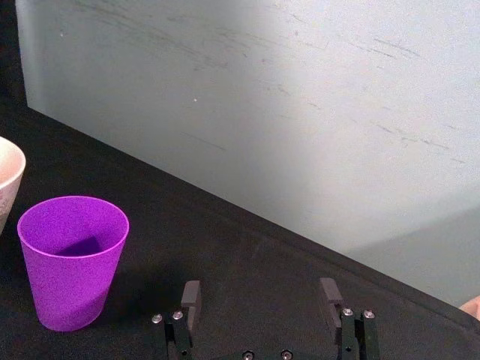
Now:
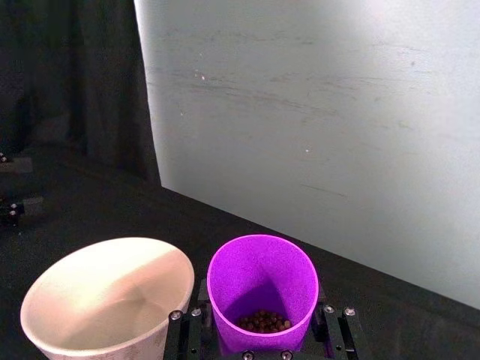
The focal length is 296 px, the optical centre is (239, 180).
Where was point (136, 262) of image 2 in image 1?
out of view
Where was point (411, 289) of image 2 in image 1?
[256, 219]
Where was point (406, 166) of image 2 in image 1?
[279, 128]
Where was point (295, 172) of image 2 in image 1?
[181, 120]
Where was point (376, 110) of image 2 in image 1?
[262, 71]
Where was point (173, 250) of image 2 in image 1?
[5, 143]
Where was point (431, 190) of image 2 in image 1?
[295, 152]
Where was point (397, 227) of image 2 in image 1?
[265, 183]
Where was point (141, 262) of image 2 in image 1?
out of view
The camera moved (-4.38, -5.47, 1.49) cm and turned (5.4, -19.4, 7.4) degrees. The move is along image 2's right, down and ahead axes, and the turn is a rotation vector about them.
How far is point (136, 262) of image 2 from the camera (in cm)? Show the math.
Same point in image 1: out of view, so can't triangulate
Depth by eye ≈ 30.8 cm
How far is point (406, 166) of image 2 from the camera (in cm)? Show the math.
Same point in image 1: (279, 128)
Lens distortion: small
Without the rotation = (279, 128) rotated by (-5.4, 19.4, -7.4) degrees = (383, 140)
Shift in y = 140 − 166 = -26 px
Pixels from centre = 140 − 180 = -40 px
Depth = (focal length × move down − pixels from centre × move ahead) / shift = (296 × (-5.47) − (-40) × 1.49) / (-26) = (-1619.12 − (-59.6)) / (-26) = -1559.52 / (-26) = 60.0 cm
